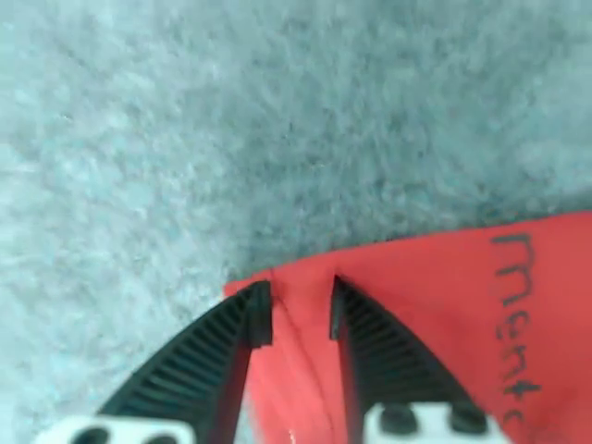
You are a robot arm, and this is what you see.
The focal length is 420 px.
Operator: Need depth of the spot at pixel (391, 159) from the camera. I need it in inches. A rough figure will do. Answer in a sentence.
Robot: The spot at pixel (391, 159) has a depth from the camera of 5 in.
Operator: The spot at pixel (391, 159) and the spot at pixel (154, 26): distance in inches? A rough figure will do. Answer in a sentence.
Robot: The straight-line distance between the spot at pixel (391, 159) and the spot at pixel (154, 26) is 3 in.
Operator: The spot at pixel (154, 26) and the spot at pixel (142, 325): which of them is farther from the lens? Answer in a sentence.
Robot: Ranking the spot at pixel (154, 26) and the spot at pixel (142, 325) by depth, the farther comes out as the spot at pixel (142, 325).
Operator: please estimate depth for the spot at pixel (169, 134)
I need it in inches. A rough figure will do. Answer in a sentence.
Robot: The spot at pixel (169, 134) is at a depth of 5 in.
